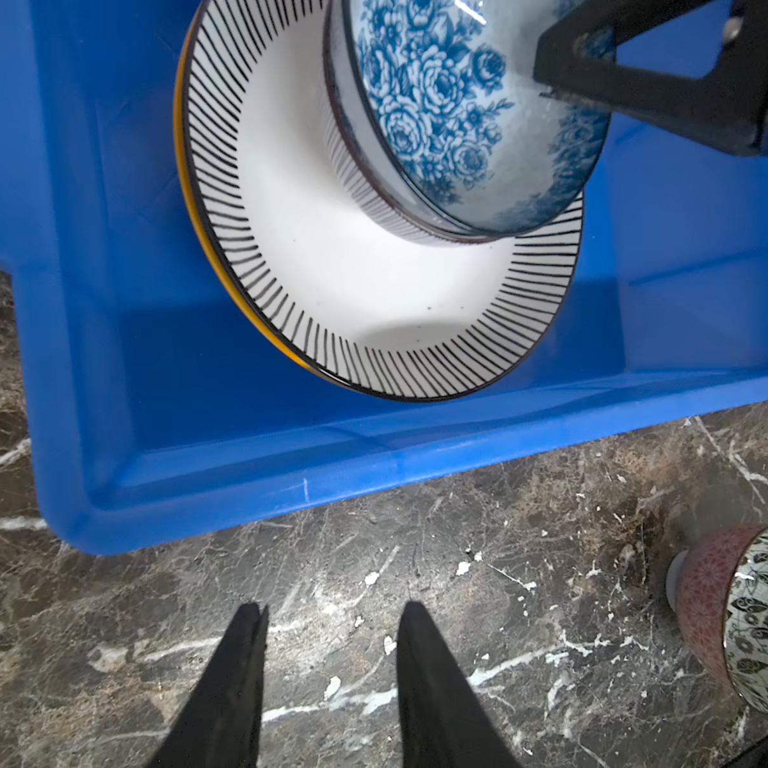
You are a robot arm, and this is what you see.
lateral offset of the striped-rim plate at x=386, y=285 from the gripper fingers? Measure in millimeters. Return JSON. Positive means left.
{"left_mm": -31}

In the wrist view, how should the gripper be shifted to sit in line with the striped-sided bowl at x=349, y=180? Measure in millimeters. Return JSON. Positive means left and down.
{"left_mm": -9, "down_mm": -79}

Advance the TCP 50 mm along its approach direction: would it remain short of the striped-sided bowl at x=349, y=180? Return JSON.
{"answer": true}

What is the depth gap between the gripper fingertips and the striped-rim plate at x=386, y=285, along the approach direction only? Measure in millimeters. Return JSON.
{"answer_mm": 157}

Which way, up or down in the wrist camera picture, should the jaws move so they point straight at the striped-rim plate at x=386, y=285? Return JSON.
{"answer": "up"}

